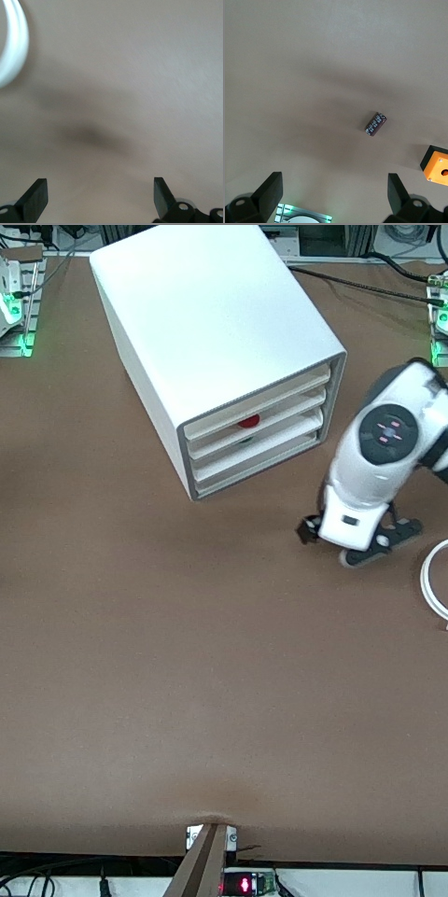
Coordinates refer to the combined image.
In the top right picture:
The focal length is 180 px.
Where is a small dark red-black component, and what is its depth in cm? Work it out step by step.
Pixel: (375, 123)
Edge pixels: (367, 133), (382, 114)
Apparent size = sqrt((382 - 367)^2 + (133 - 114)^2) = 24 px
Physical size: about 6.4 cm
Distance = focal length * physical size / apparent size = 180 * 6.4 / 24 = 48.0 cm
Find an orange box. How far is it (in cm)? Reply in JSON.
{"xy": [443, 167], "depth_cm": 46.8}
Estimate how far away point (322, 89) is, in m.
0.474
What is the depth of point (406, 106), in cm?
47.8
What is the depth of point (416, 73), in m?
0.447
